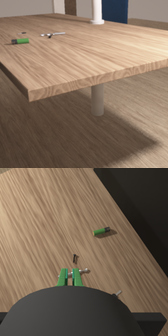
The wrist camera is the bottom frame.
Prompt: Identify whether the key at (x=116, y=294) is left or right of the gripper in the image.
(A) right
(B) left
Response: A

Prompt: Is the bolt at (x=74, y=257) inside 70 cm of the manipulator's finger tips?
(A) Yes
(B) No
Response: A

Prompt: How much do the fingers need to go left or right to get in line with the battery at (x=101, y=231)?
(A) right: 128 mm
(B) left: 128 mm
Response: A

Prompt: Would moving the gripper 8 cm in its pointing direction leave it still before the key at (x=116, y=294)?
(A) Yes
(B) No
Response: A

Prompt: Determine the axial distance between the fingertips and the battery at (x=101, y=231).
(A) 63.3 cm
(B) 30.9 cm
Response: B

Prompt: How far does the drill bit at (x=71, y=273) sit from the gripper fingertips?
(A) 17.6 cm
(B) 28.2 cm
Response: B

